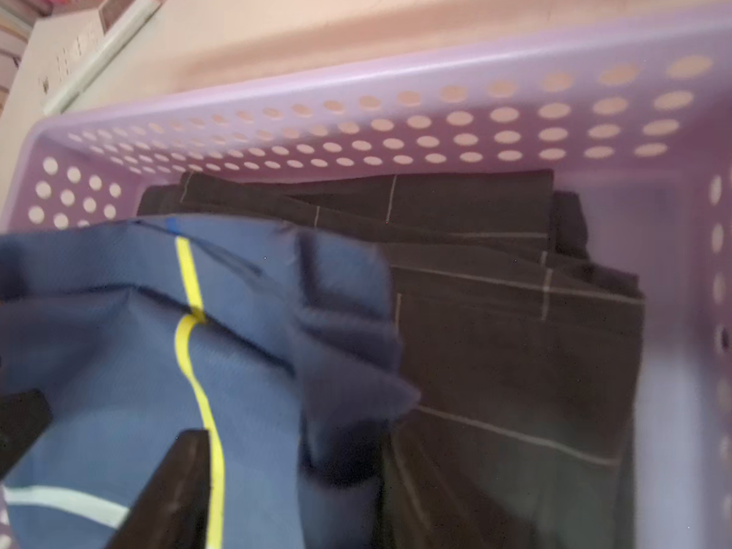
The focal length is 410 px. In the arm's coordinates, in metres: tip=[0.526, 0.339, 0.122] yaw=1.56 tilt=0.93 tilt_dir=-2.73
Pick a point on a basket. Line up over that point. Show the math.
Basket: pixel (720, 123)
Spot straight below the gripper: (418, 423)
Offset right in the image ≈ 0.107 m
Offset up in the image ≈ 0.082 m
Image right, in the arm's axes = (cos(yaw), sin(yaw)) = (cos(1.56), sin(1.56)) = (0.011, 1.000)
Image up, in the arm's axes = (-sin(yaw), cos(yaw)) = (-1.000, 0.011)
Move = offset right × image right + offset up × image up = 0.107 × (0.011, 1.000) + 0.082 × (-1.000, 0.011) = (-0.081, 0.108) m
Goal = tip + move = (0.526, 0.339) + (-0.081, 0.108) = (0.445, 0.447) m
Length of the move = √((-0.081)² + 0.108²) = 0.135 m
Lined up before moving (within 0.02 m)? 0.135 ≥ 0.02, so no
